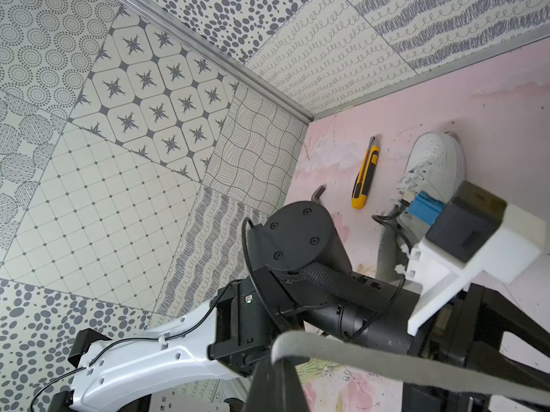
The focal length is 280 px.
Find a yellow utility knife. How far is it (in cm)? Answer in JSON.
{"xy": [372, 153], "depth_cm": 61.2}
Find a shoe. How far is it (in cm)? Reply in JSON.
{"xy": [434, 171], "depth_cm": 42.4}
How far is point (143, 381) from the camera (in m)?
0.284
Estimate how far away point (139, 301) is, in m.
0.746
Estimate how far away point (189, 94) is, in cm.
78.5
